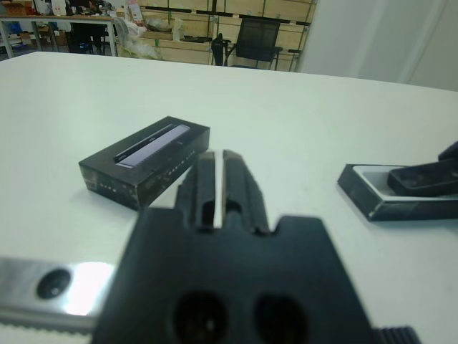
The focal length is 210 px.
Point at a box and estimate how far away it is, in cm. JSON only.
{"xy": [129, 172], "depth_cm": 15.6}
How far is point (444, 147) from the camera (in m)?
0.298
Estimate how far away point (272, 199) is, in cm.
18.1
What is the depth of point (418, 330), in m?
0.105
